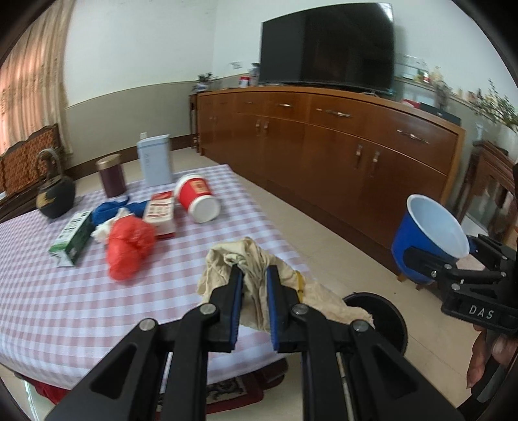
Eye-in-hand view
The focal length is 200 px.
Q: how wide is the tipped red cup, more than 0.03 metres? Return JSON.
A: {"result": true}
Q: depth check: the bin vs the long wooden sideboard, which is farther
Return JSON.
A: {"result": "long wooden sideboard"}
Q: Which is at a greater distance from the camera, the red plastic bag or the crumpled beige paper wrapper? Return JSON.
A: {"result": "red plastic bag"}
